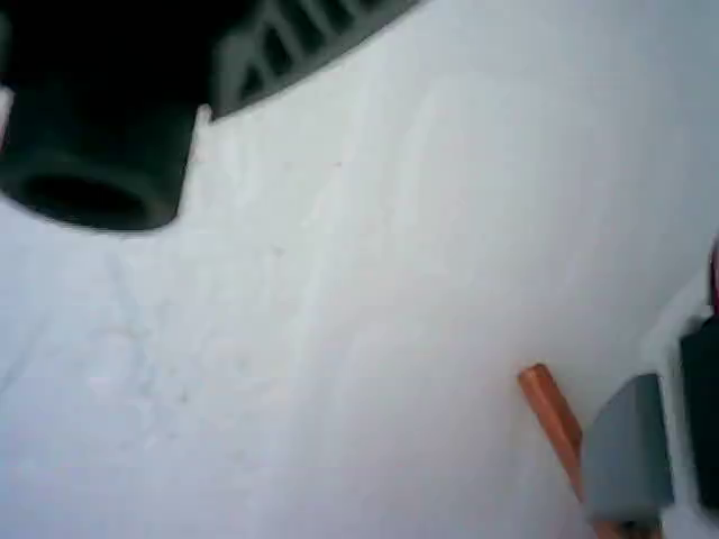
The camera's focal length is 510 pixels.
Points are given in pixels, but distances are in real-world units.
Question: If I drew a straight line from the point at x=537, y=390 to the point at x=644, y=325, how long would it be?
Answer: 7.9 cm.

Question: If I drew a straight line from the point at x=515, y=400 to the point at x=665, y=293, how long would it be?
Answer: 11.1 cm.

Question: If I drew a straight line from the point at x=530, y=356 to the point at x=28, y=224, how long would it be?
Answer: 29.6 cm.

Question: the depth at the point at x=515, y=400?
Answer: 29.7 cm.

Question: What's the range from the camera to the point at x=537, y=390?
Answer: 28.6 cm.

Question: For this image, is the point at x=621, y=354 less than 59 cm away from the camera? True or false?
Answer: True.

